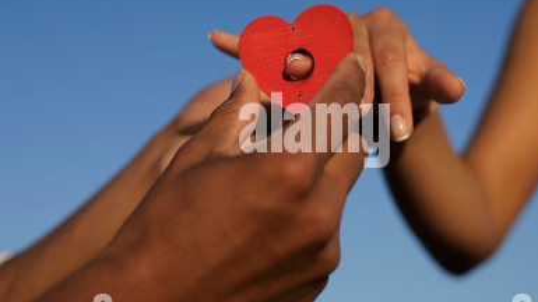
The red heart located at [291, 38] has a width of 7 cm.
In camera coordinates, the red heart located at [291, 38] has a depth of 46 cm.
